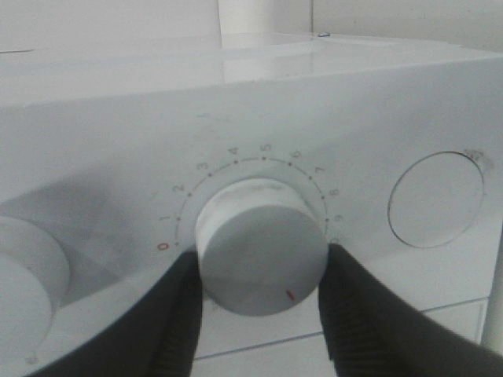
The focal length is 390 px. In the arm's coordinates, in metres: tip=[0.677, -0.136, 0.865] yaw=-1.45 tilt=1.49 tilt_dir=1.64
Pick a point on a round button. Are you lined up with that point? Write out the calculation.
Round button: at (436, 200)
Where the gripper would land if it went straight down: (252, 276)
Error right in the picture ≈ -0.010 m (as if seen from straight overhead; perspective puts the point's pixel right of the landing spot)
Error up in the picture ≈ 0.019 m
Picture right, in the arm's axes = (cos(yaw), sin(yaw)) = (cos(-1.45), sin(-1.45)) = (0.121, -0.993)
Picture up, in the arm's axes = (-sin(yaw), cos(yaw)) = (0.993, 0.121)
Move = error right × picture right + error up × picture up = -0.010 × (0.121, -0.993) + 0.019 × (0.993, 0.121) = (0.018, 0.012) m
Goal = tip + move = (0.677, -0.136) + (0.018, 0.012) = (0.695, -0.124) m
Distance to move = √(0.018² + 0.012²) = 0.022 m
Lined up (within 0.02 m)? 0.022 ≥ 0.02, so no
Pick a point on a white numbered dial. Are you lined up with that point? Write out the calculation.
White numbered dial: at (259, 239)
Where the gripper would land if it went straight down: (252, 276)
Error right in the picture ≈ 0.010 m
Error up in the picture ≈ 0.018 m
Picture right, in the arm's axes = (cos(yaw), sin(yaw)) = (cos(-1.45), sin(-1.45)) = (0.121, -0.993)
Picture up, in the arm's axes = (-sin(yaw), cos(yaw)) = (0.993, 0.121)
Move = error right × picture right + error up × picture up = 0.010 × (0.121, -0.993) + 0.018 × (0.993, 0.121) = (0.019, -0.008) m
Goal = tip + move = (0.677, -0.136) + (0.019, -0.008) = (0.696, -0.144) m
Distance to move = √(0.019² + (-0.008)²) = 0.021 m
Lined up (within 0.02 m)? 0.021 ≥ 0.02, so no
